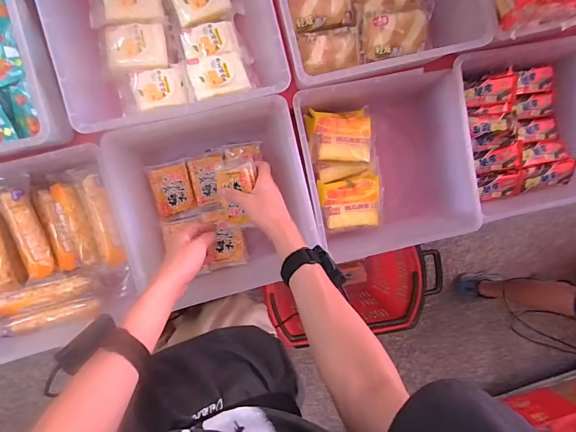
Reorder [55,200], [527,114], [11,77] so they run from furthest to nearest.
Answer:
[527,114] → [55,200] → [11,77]

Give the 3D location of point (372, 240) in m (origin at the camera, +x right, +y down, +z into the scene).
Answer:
(0.172, 0.051, 0.725)

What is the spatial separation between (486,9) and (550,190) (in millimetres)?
441

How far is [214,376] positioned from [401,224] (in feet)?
1.530

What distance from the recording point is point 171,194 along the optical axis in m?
0.662

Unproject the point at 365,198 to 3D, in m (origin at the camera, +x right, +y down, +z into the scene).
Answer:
(0.148, -0.033, 0.683)

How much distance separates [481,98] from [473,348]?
1.312m

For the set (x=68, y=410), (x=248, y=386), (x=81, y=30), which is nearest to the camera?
(x=68, y=410)

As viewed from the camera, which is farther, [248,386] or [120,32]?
[120,32]

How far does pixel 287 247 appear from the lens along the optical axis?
503 mm

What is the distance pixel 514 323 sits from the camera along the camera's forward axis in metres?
1.433

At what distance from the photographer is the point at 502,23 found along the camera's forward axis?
1.709 ft

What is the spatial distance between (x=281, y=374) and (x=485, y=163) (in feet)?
1.903

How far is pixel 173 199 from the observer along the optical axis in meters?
0.665

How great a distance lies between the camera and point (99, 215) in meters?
0.585

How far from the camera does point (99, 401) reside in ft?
1.166

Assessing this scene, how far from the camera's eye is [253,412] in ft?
1.143

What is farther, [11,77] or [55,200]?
[55,200]

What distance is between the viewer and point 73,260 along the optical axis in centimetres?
63.1

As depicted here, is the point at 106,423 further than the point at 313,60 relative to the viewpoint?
No

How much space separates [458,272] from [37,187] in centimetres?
158.2

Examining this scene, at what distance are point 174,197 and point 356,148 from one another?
358mm

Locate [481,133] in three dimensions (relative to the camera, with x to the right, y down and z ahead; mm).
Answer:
(374, -159, 693)
